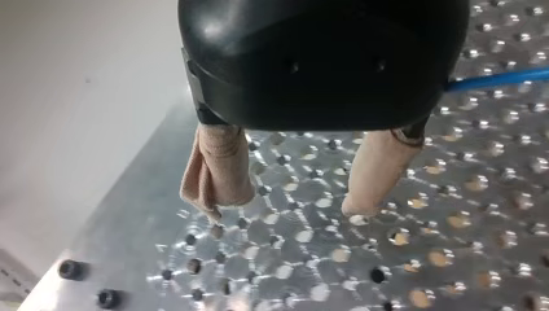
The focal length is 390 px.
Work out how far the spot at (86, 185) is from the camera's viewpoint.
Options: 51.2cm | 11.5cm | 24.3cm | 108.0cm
108.0cm

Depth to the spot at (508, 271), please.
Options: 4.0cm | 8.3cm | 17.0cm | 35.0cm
17.0cm

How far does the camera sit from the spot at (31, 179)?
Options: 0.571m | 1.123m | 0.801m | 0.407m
1.123m

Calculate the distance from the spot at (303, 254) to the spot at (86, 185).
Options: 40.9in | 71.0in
40.9in

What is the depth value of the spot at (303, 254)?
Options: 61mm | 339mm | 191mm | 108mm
191mm

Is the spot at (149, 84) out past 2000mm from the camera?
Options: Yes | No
No

